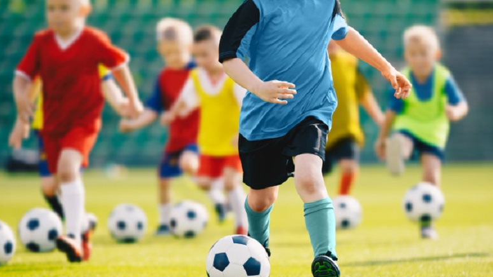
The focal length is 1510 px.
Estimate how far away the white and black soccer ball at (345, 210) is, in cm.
1452.3
